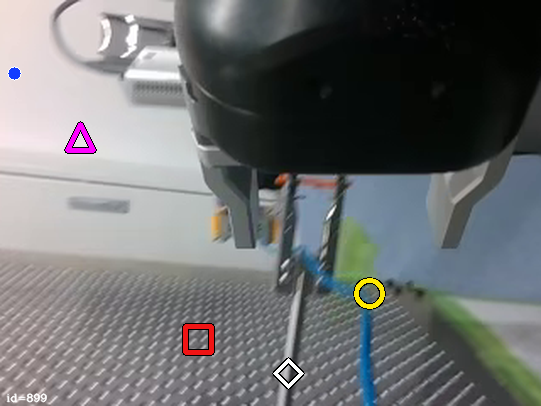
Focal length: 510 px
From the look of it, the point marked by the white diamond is 0.276 meters from the camera.
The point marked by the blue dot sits 1.292 meters from the camera.
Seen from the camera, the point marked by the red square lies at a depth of 0.447 meters.
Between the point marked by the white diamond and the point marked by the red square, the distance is 0.187 meters.
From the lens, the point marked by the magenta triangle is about 1.315 meters away.
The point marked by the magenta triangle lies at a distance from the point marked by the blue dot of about 0.209 meters.
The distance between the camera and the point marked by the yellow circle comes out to 0.627 meters.
